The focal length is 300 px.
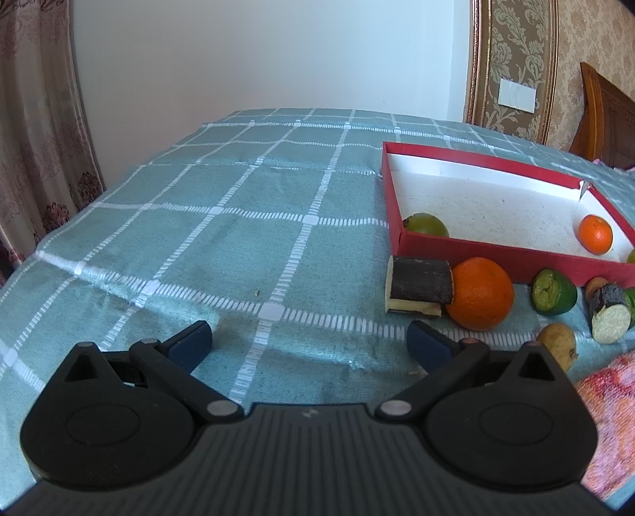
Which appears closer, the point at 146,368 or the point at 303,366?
the point at 146,368

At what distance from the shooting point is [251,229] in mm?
235

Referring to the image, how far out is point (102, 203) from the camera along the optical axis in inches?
11.54

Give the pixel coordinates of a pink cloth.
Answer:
(607, 416)

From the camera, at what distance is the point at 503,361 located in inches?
3.15

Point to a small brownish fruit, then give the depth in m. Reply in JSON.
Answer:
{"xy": [557, 343], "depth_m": 0.111}

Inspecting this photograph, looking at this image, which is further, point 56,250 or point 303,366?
point 56,250

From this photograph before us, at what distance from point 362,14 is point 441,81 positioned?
31.7 cm

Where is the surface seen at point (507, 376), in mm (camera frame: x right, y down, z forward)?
(55, 35, 64)

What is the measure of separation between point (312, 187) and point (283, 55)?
0.62 m

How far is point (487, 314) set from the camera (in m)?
0.13

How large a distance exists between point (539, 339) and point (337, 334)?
4.60 inches

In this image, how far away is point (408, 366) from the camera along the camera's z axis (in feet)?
0.44

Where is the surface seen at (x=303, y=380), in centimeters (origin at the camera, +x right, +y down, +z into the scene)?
(-0.3, 6.1, 13.1)

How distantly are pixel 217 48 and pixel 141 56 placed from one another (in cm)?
23.7

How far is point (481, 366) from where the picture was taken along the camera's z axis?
80mm

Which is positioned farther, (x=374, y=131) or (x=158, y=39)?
(x=158, y=39)

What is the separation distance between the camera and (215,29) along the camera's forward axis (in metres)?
0.61

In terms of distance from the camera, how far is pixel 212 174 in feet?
1.06
